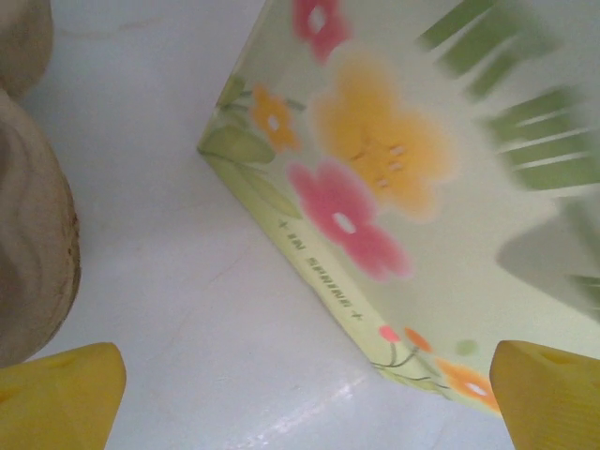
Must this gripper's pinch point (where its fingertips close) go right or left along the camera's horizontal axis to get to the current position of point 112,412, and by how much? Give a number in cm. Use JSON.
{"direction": "left", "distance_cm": 4.8}

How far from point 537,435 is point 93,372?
9.8 centimetres

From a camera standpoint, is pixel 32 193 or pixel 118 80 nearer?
pixel 32 193

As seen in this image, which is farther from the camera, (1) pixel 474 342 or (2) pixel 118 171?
(2) pixel 118 171

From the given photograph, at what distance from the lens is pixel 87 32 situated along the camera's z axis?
0.711ft

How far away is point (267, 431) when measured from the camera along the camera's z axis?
0.225 metres

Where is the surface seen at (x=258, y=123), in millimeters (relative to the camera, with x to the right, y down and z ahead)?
(-18, -44, 161)

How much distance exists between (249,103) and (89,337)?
147mm

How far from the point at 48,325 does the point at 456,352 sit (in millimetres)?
160

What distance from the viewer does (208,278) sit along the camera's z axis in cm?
22.5

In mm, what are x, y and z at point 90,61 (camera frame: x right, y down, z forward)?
(-124, -96, 215)

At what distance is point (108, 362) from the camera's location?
0.088m

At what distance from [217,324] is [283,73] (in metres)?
0.154

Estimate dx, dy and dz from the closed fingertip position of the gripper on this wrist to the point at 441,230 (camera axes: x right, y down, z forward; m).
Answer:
(0.044, -0.033, 0.025)

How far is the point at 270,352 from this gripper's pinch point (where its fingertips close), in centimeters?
14.9

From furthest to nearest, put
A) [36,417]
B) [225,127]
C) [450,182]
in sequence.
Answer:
[225,127] → [450,182] → [36,417]

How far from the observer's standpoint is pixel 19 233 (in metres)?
0.121

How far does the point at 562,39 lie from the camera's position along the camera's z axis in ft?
0.218

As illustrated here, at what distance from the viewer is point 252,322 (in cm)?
23.2

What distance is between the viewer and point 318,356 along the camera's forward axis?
0.812 feet

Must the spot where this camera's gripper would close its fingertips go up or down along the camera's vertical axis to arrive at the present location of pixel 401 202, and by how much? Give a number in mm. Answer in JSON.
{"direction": "up", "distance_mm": 42}

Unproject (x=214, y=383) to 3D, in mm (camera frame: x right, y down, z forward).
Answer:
(-51, 94, 216)

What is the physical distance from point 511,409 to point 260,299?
0.168 metres

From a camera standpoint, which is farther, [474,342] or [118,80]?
[118,80]

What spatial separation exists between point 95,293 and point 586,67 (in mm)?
218

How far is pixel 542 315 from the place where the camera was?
11.2 cm

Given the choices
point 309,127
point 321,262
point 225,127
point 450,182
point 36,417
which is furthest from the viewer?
point 321,262
